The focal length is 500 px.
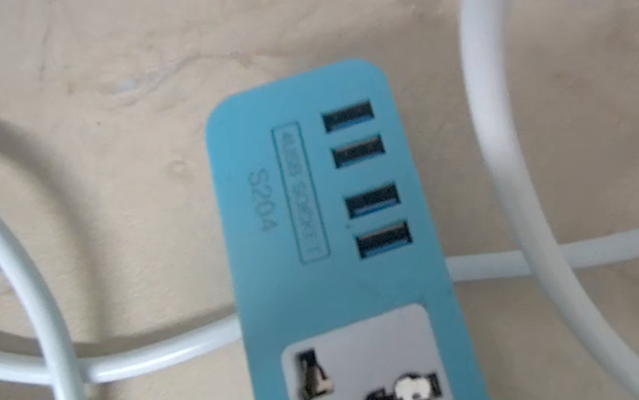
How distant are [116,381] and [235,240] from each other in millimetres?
74

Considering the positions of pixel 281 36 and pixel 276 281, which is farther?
pixel 281 36

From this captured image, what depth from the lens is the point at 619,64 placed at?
149 mm

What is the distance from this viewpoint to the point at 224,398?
154 millimetres

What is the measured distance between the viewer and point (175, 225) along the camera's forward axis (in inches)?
6.42

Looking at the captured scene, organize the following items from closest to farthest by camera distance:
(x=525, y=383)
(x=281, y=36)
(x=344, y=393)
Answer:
1. (x=344, y=393)
2. (x=525, y=383)
3. (x=281, y=36)

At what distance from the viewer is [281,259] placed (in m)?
0.113

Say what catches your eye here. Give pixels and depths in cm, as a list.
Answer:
- blue power strip (345, 250): 11.1 cm

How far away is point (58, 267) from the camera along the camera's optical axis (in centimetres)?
16.7

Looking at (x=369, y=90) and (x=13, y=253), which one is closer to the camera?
(x=369, y=90)

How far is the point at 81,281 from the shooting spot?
0.542 feet

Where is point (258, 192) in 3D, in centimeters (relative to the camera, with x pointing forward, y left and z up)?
(11.8, 1.3, 0.2)

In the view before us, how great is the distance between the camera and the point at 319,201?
11.5 cm

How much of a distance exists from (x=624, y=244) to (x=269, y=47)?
122 mm

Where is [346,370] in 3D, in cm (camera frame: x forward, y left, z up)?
(10.4, -0.6, -3.3)

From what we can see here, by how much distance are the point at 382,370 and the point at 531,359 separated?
0.066 meters

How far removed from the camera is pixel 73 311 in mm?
164

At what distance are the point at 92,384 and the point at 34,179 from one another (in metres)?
0.063
